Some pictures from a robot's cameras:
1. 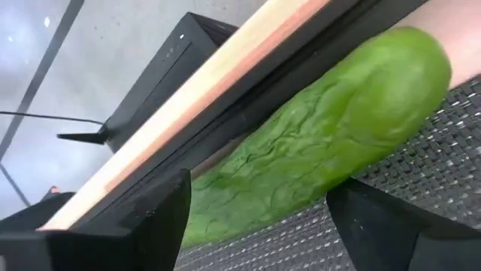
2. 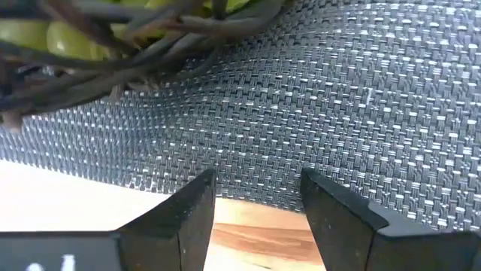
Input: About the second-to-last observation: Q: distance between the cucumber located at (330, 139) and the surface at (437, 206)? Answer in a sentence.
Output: Measured in 3D, the distance from the cucumber located at (330, 139) to the surface at (437, 206) is 6.7cm.
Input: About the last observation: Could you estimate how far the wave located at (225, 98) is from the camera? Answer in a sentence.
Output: Looking through the camera, the wave located at (225, 98) is about 12.1cm away.
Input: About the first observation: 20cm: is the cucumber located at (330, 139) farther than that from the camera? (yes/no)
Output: No.
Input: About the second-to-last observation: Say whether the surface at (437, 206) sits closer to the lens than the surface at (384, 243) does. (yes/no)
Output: No.
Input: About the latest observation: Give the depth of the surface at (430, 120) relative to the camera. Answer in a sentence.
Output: The surface at (430, 120) has a depth from the camera of 10.3cm.
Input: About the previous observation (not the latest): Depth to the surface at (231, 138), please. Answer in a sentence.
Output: From the lens, the surface at (231, 138) is about 13.4cm away.
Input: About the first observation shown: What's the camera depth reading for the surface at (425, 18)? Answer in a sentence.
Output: Relative to the camera, the surface at (425, 18) sits at a depth of 9.4cm.
